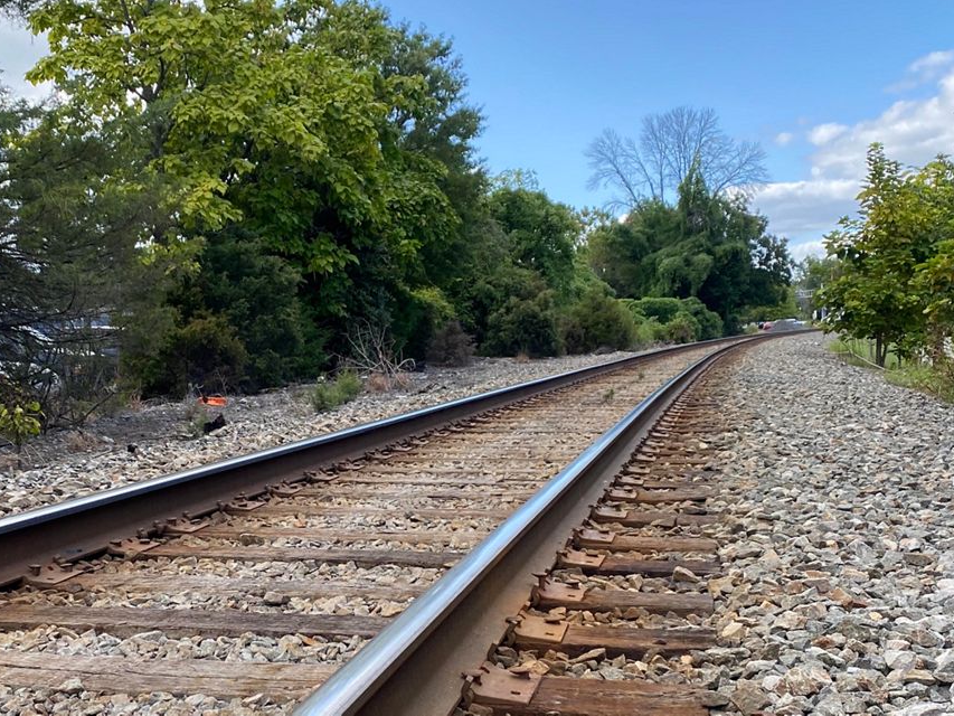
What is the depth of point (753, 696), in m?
2.38
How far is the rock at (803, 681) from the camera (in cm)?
247.7
